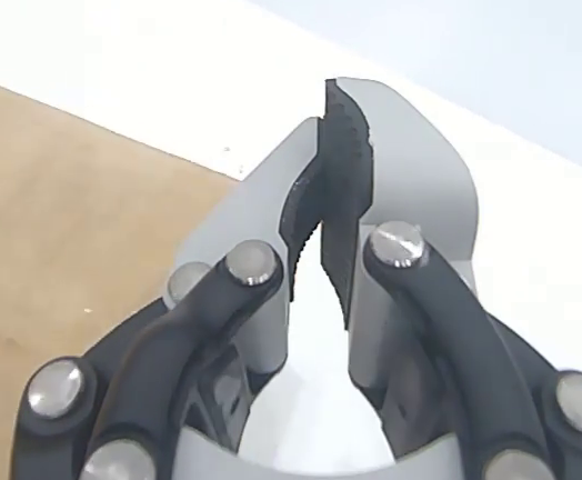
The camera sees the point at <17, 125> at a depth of 214 mm.
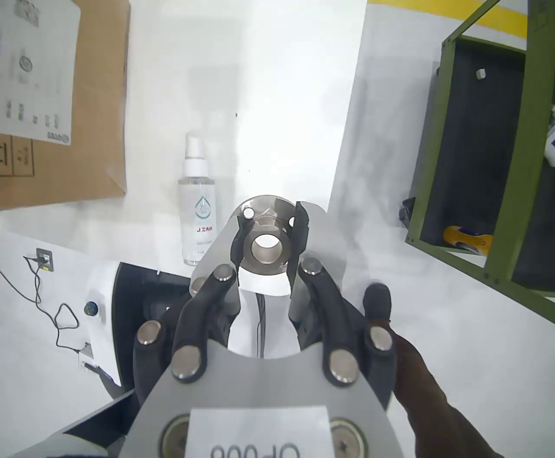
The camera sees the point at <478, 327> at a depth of 827 mm.
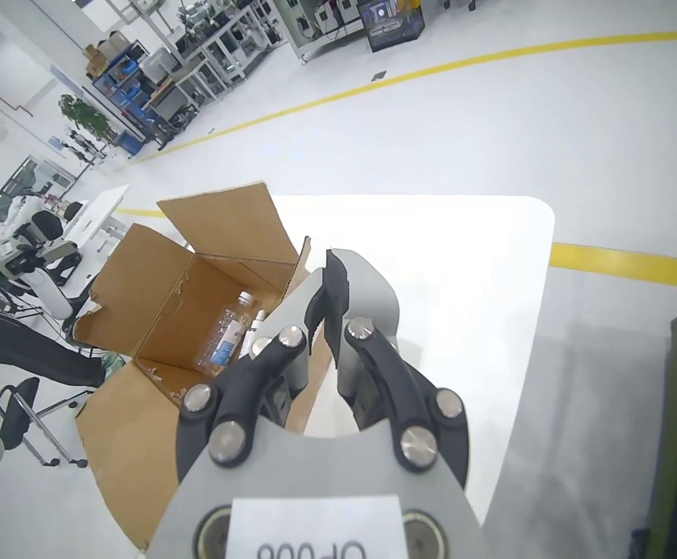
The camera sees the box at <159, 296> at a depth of 490 mm.
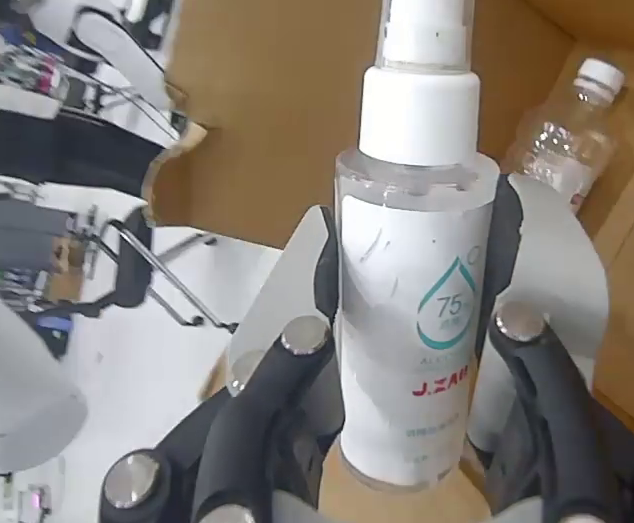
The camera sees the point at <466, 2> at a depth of 95 mm.
